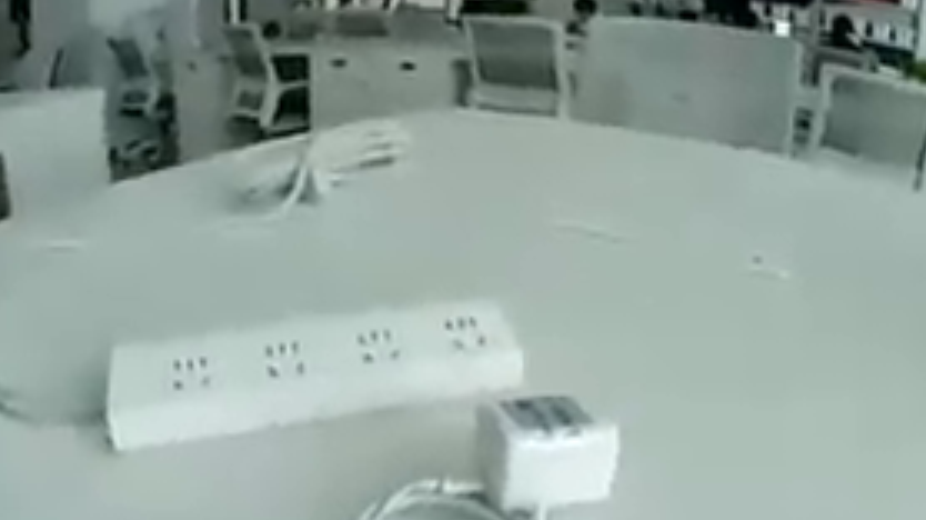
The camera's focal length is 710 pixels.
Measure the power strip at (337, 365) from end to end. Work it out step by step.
Physical size ≈ 19.7 cm
Edges: (107, 400), (513, 340)
Size in pixels = √((513 − 107)² + (400 − 340)²) = 410 px
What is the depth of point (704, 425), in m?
0.332
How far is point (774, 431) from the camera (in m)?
0.327
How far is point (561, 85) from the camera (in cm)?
250.8
